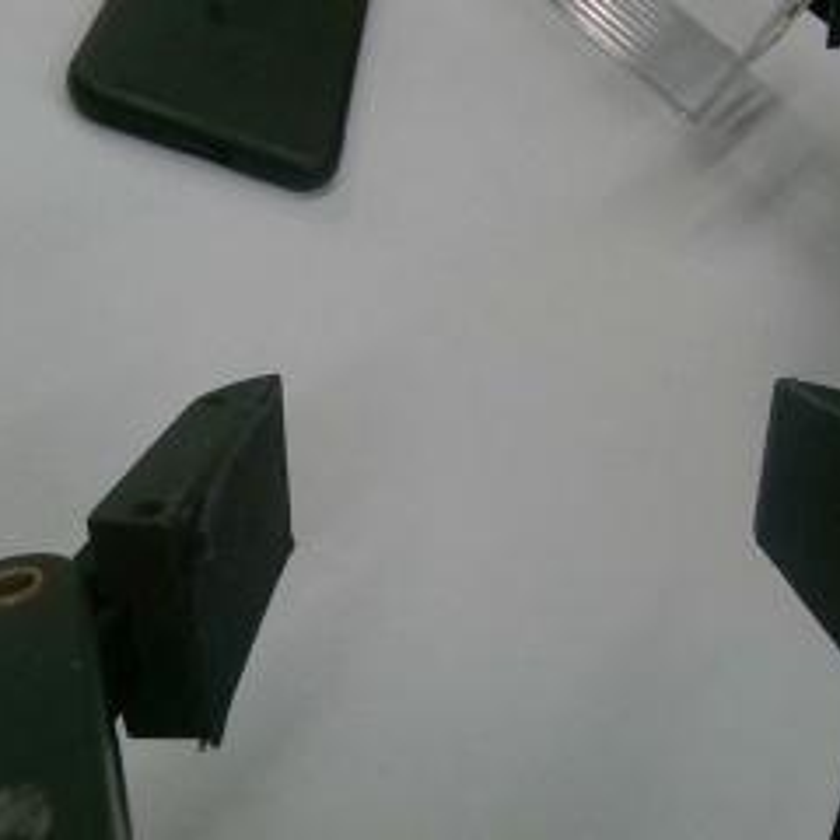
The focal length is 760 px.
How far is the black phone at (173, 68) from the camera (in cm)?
21.7
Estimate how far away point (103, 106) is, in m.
0.207
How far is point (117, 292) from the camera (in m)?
0.188
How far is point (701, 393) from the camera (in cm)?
25.9
